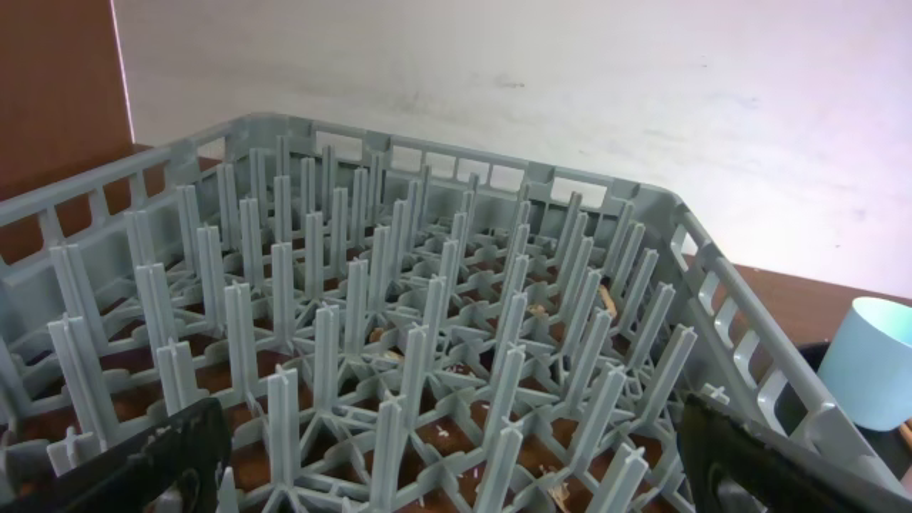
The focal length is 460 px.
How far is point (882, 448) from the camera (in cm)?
34.7
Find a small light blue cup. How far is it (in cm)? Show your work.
Pixel: (865, 365)
Opposite edges: (864, 298), (864, 426)
Size in the image = 426 - 298 = 128 px
Actual size: about 10.0 cm
Distance = focal length * actual size / size in the image = 460 * 10.0 / 128 = 35.9 cm
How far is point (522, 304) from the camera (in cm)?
34.8
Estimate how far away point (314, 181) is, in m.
0.522
